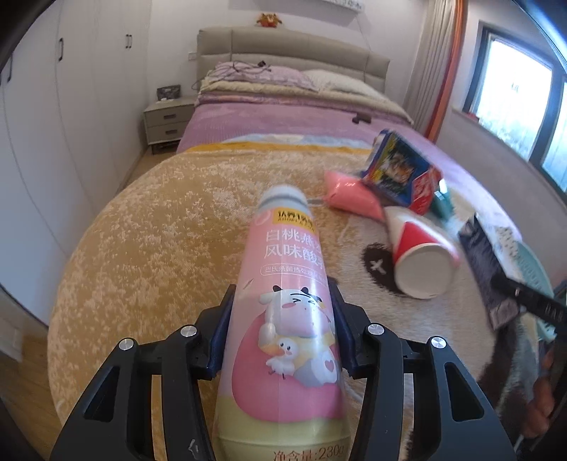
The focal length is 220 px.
[request] Report the depth value at point (145, 80).
(A) 51.7 in (B) 84.7 in
[reply] A
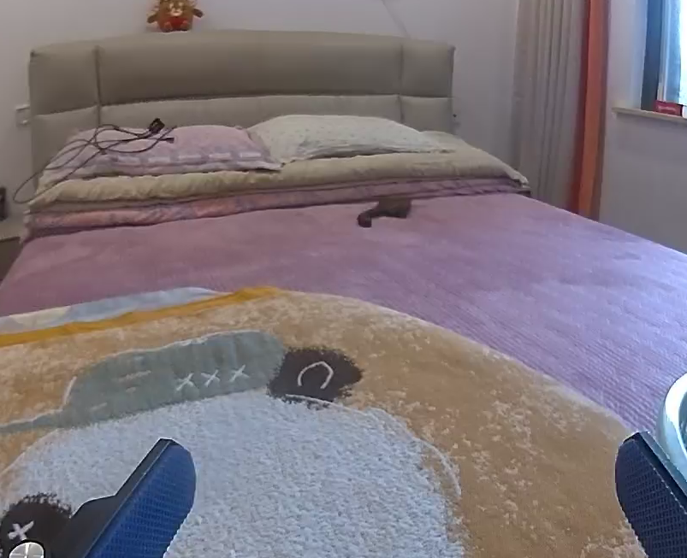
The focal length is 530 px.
[request] Report the depth value at point (570, 395).
(A) 11.1 in (B) 16.4 in
[reply] A
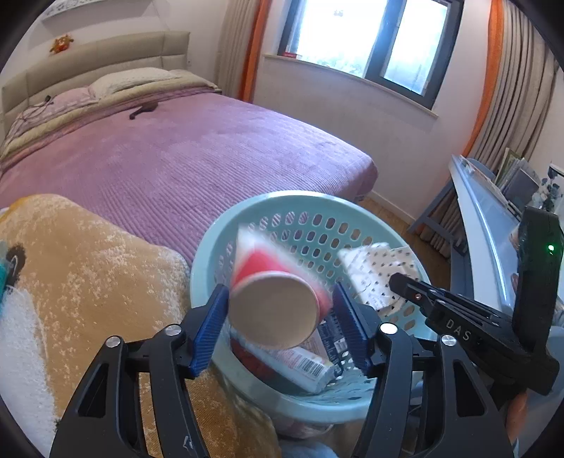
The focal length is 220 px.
[request] Report the depth value at point (191, 115).
(A) 36.5 in (B) 51.8 in
[reply] A
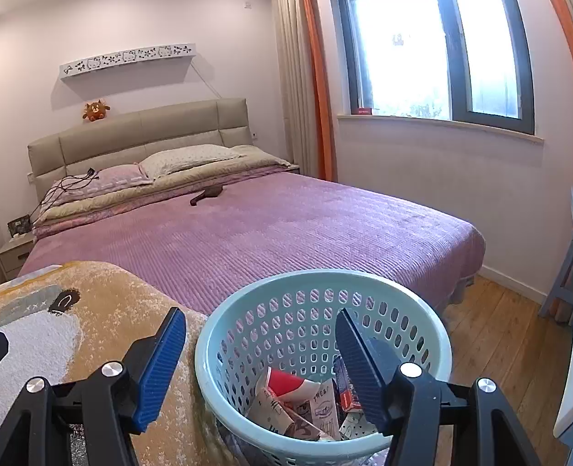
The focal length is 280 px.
[request] Report the depth value at point (250, 138).
(A) 66.7 in (B) 95.5 in (C) 46.6 in
[reply] B
